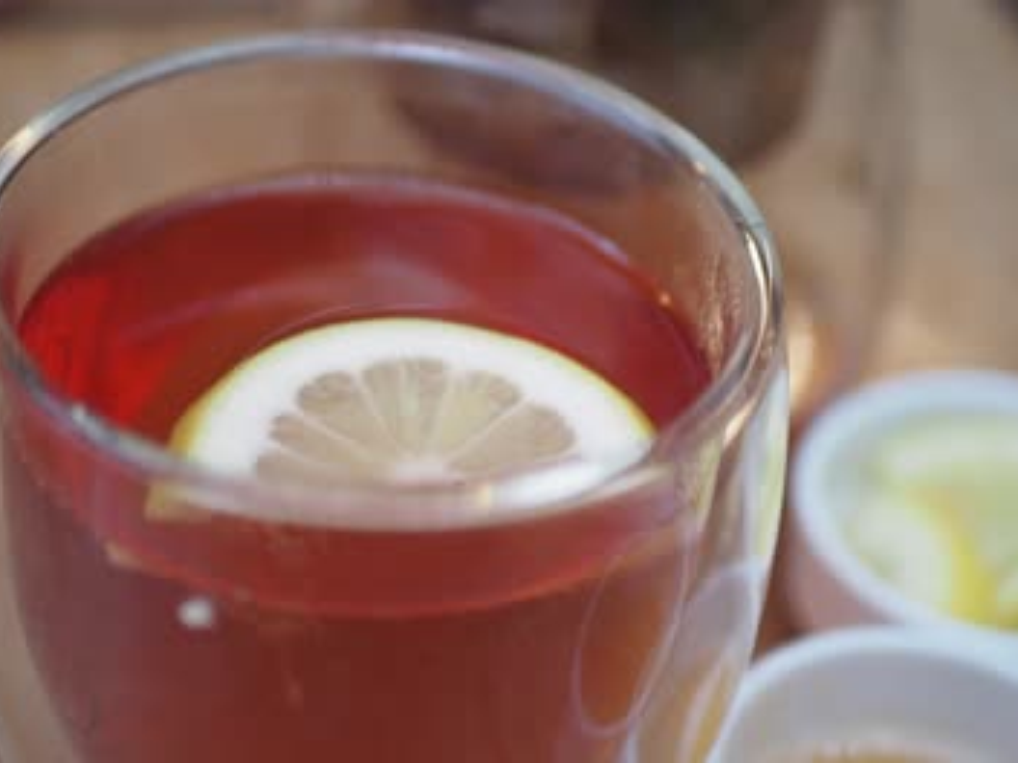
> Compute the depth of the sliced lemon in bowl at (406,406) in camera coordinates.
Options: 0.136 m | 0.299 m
0.299 m
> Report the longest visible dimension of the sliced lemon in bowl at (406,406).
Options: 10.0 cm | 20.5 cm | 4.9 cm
4.9 cm
